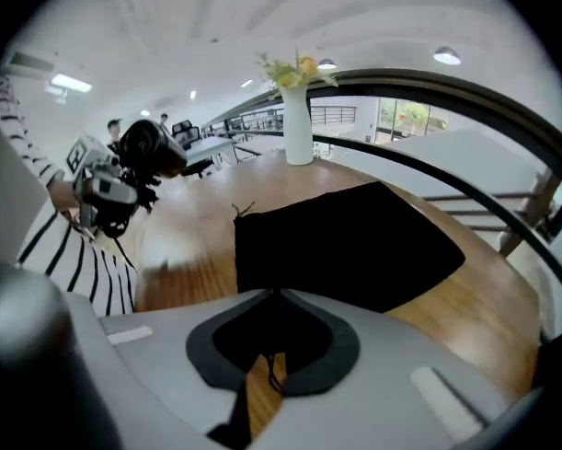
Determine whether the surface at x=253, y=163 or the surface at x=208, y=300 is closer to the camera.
surface at x=208, y=300

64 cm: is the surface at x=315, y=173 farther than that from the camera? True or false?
false

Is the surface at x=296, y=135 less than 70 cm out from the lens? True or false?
true

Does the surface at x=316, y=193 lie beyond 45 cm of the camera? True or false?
false

